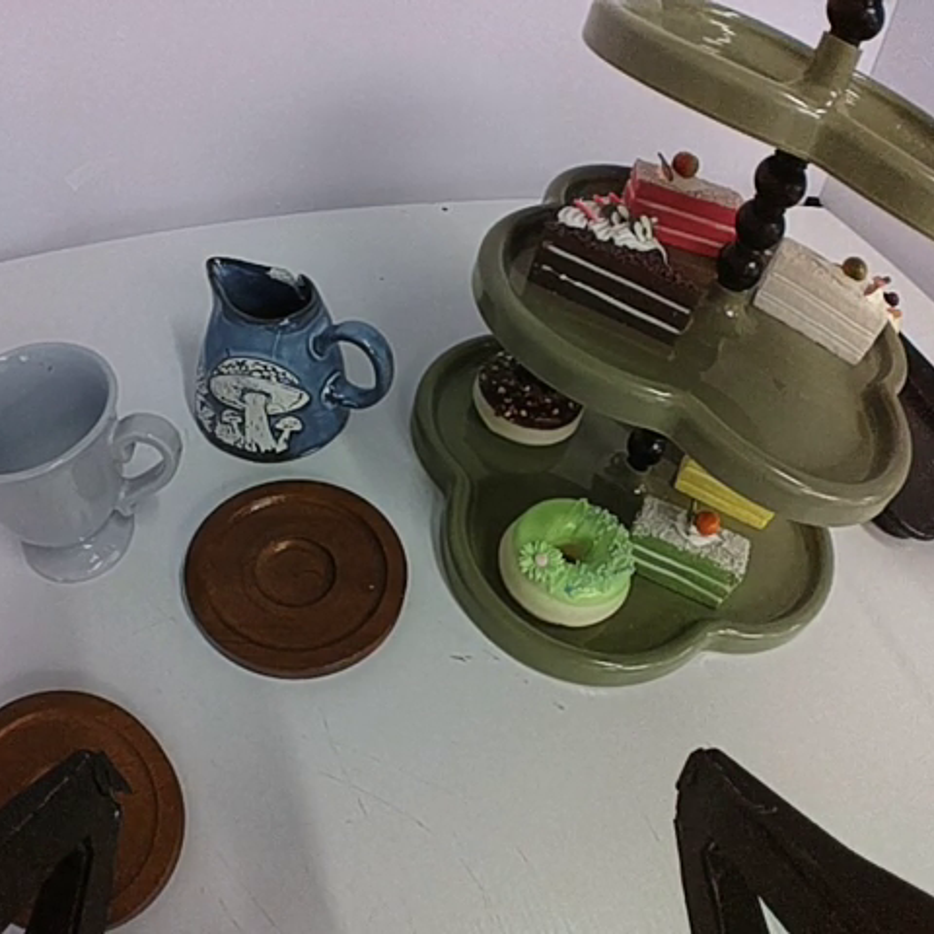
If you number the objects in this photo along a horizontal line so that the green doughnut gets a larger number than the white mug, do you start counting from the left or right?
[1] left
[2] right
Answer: [1]
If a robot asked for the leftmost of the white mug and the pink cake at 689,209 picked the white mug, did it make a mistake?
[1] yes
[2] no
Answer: [2]
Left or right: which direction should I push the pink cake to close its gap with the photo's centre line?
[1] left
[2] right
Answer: [1]
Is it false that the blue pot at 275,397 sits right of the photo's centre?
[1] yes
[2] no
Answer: [1]
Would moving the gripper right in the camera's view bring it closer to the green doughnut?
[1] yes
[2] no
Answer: [1]
